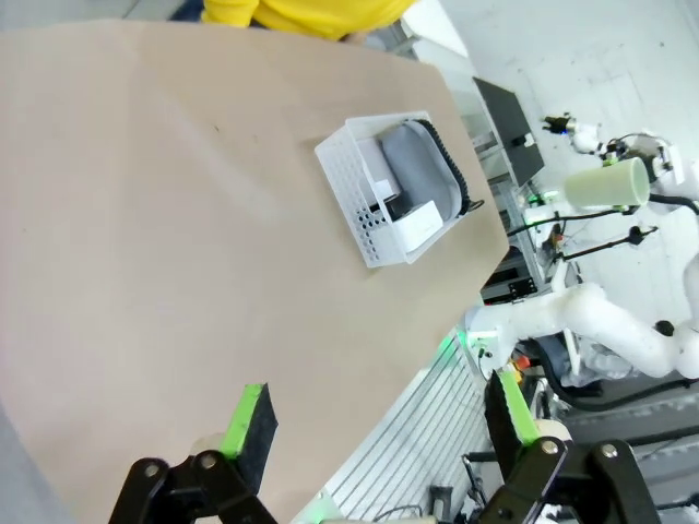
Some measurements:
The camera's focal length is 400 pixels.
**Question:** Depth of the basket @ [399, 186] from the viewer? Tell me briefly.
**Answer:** 70.8 cm from the camera.

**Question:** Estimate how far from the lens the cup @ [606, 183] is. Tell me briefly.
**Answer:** 60.1 cm from the camera.

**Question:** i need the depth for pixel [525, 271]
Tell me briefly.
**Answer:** Around 214.5 cm.

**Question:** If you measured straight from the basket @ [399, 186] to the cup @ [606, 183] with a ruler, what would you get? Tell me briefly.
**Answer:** Roughly 38.9 cm in a straight line.

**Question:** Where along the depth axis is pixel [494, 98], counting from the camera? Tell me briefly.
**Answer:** Its depth is about 191.2 cm.

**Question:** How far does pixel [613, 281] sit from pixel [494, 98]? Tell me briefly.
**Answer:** The distance is about 209.6 cm.

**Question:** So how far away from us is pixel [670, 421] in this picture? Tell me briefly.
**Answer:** Depth: 230.4 cm.

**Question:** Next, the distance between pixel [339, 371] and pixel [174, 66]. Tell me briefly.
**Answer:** It comes to 42.8 cm.

